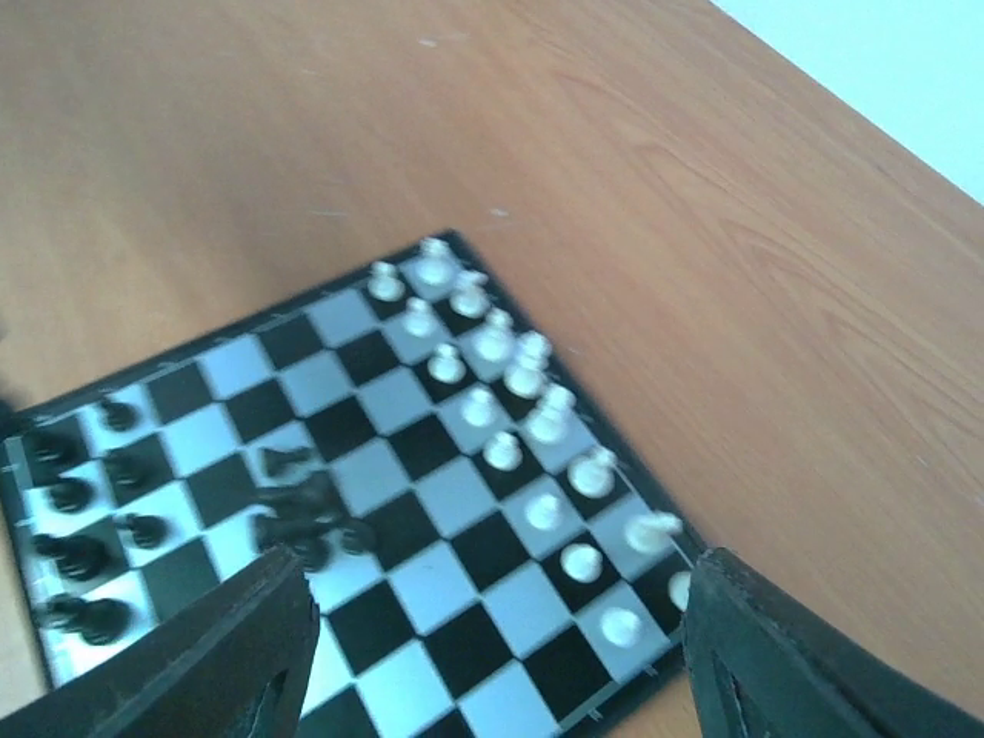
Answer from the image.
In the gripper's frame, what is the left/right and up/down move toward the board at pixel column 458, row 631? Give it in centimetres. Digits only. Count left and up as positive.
1.8, -15.2
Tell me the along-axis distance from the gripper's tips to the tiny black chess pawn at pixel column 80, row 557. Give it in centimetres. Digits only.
12.7
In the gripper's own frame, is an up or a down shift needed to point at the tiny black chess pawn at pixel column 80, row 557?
down
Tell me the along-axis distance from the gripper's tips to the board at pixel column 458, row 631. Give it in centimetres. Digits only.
12.1
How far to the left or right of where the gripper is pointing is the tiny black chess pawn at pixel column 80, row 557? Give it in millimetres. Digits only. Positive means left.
186
